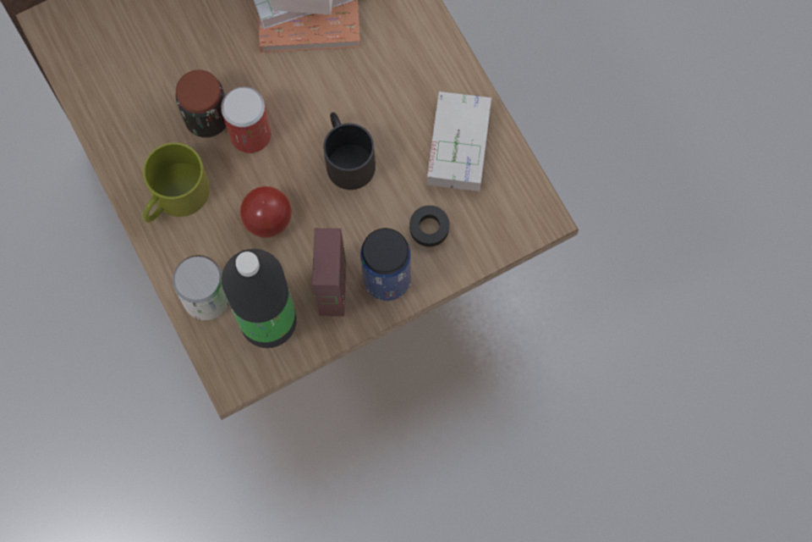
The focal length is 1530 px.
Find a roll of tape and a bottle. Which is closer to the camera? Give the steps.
Roll of tape: pixel (429, 214), depth ≈ 239.1 cm
Bottle: pixel (260, 297), depth ≈ 211.4 cm
Compare the depths: 211.4 < 239.1
Closer to the camera: bottle
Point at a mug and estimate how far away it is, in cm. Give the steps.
Pixel: (174, 181)
Edges: (175, 142), (175, 216)
Apparent span = 216 − 142 = 74 px
True span ≈ 11.4 cm
Distance = focal length × true span / apparent span = 1530 × 11.4 / 74 = 235.7 cm
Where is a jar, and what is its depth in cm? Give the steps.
Pixel: (386, 264)
Edges: (361, 264), (410, 264)
Apparent span = 410 − 361 = 49 px
True span ≈ 7.2 cm
Distance = focal length × true span / apparent span = 1530 × 7.2 / 49 = 224.8 cm
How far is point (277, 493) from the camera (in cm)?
290.7
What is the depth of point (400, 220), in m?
2.407
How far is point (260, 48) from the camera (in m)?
2.475
